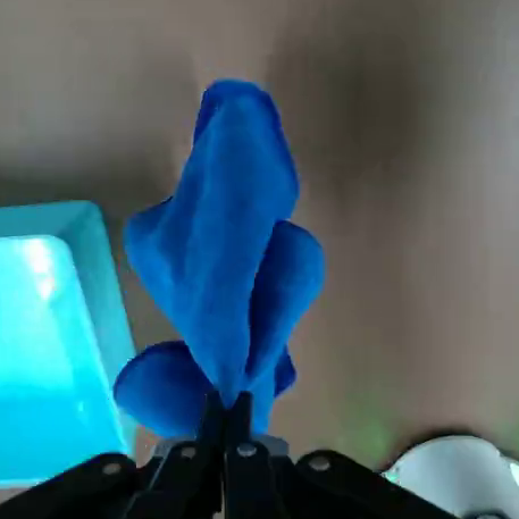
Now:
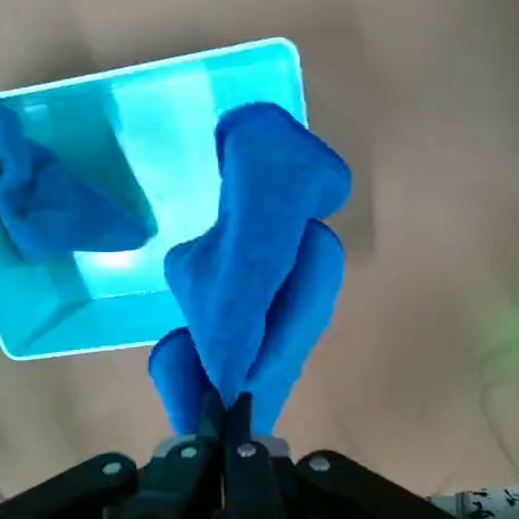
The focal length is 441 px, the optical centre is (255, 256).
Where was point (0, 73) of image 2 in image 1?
out of view
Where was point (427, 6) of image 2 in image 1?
hidden
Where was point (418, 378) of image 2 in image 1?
hidden
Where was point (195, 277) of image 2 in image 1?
moved
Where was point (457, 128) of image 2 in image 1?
hidden
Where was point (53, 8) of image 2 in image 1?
out of view
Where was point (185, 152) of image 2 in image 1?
[1, 281]
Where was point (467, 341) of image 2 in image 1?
hidden
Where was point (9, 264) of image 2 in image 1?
out of view
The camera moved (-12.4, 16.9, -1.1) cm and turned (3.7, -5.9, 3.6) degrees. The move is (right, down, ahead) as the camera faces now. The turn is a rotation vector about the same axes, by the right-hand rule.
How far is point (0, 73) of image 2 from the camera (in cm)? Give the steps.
In image 1: out of view, so can't triangulate
Depth by eye: about 42.3 cm
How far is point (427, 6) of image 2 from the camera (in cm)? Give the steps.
In image 1: hidden, so can't triangulate
Depth by eye: about 38.8 cm
